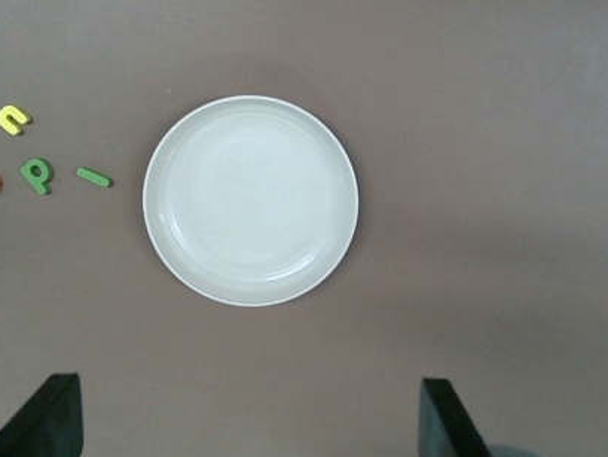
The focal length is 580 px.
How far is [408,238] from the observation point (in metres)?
0.56

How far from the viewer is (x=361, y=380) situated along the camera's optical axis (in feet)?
1.96

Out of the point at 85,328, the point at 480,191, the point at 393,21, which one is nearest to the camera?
the point at 393,21

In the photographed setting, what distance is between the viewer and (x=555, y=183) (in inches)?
21.56

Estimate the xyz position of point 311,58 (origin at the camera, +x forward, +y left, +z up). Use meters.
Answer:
(0.521, -0.007, 0.157)

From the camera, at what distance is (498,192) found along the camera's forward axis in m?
0.55

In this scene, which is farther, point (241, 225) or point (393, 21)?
point (241, 225)

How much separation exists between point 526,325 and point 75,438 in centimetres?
51.4

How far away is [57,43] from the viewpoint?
519mm

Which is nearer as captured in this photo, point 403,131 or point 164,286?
point 403,131

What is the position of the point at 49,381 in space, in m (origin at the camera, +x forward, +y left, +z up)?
(0.144, 0.063, -0.038)

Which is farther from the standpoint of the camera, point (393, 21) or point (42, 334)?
point (42, 334)

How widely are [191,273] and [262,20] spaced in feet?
0.81

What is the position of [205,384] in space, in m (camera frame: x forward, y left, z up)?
(0.601, 0.101, -0.159)

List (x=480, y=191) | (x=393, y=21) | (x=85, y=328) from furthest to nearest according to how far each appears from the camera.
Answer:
(x=85, y=328), (x=480, y=191), (x=393, y=21)

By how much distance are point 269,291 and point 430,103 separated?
23.4 cm

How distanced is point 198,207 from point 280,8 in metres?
0.20

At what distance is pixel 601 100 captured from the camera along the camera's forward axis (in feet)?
1.73

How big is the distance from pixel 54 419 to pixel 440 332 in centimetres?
49.2

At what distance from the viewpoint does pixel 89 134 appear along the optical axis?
54.0cm

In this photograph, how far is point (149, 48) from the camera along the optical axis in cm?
52.0

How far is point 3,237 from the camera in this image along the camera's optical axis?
56.6 cm

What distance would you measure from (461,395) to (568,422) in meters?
0.11
